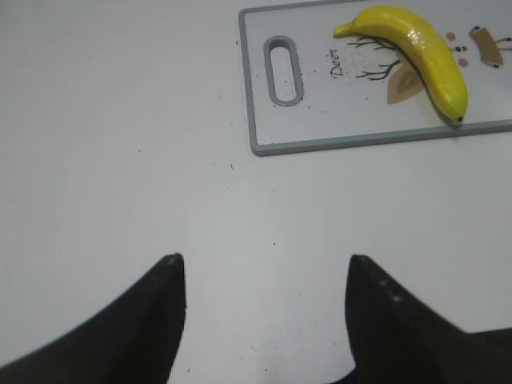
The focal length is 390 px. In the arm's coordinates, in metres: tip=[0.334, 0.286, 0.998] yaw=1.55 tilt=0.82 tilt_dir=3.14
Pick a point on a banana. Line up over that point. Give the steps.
Banana: pixel (395, 24)
Where the gripper would land: (264, 345)
Gap right in the picture ≈ 0.148 m
Gap up in the picture ≈ 0.340 m
Picture right, in the arm's axes = (cos(yaw), sin(yaw)) = (cos(1.55), sin(1.55)) = (0.021, 1.000)
Picture up, in the arm's axes = (-sin(yaw), cos(yaw)) = (-1.000, 0.021)
Move = gap right × picture right + gap up × picture up = 0.148 × (0.021, 1.000) + 0.340 × (-1.000, 0.021) = (-0.337, 0.155) m
Target = tip + move = (0.334, 0.286) + (-0.337, 0.155) = (-0.003, 0.441) m
Distance to move = √((-0.337)² + 0.155²) = 0.371 m
Lined up already (within 0.02 m)? 0.371 ≥ 0.02, so no
